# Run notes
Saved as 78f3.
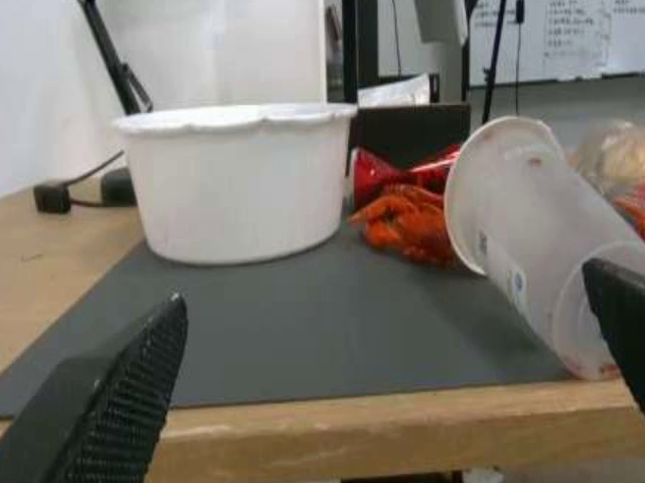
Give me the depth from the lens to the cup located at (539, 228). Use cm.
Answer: 24.5
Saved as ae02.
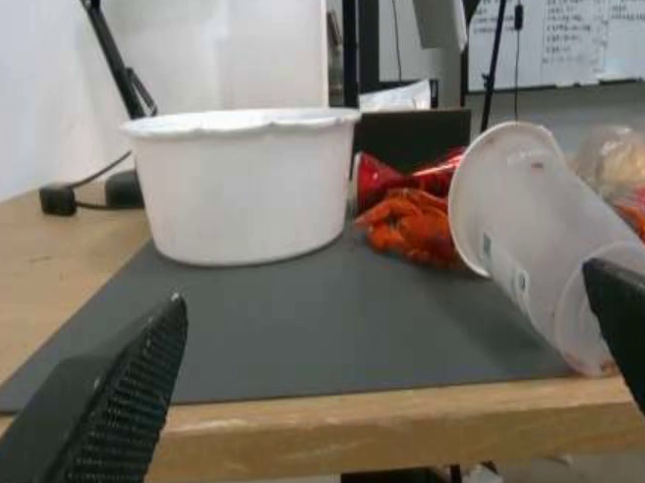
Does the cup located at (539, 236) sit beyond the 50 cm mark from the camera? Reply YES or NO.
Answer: NO
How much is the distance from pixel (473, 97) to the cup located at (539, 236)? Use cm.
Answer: 256.0
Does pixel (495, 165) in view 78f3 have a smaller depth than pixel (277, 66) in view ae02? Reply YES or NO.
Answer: YES
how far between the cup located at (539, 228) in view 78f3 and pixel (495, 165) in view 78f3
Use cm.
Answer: 6.5
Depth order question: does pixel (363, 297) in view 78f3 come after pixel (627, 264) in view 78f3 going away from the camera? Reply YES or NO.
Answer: YES
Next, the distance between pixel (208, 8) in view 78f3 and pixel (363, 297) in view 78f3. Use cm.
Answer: 61.2
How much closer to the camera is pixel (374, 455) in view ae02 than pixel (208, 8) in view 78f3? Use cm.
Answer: 58.3
